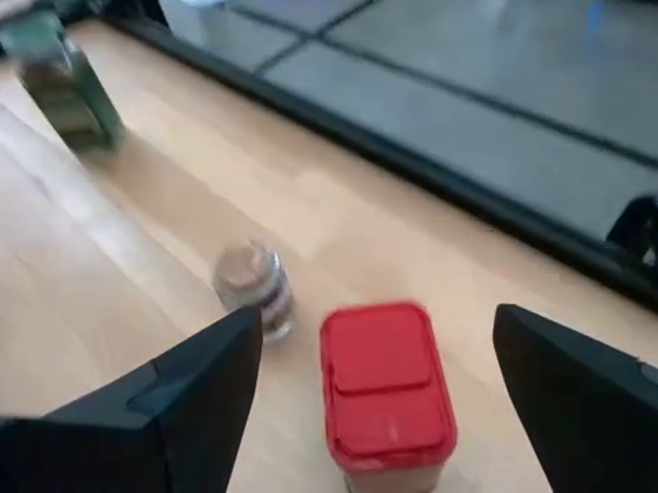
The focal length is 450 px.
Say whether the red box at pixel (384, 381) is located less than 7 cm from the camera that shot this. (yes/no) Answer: No
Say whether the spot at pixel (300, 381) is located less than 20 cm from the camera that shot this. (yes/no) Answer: No
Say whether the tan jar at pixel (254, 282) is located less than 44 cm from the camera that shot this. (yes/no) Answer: Yes
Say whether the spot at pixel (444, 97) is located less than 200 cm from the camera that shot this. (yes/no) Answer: Yes
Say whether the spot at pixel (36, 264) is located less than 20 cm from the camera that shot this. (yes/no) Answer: No
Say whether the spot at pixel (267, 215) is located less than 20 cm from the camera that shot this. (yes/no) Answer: No
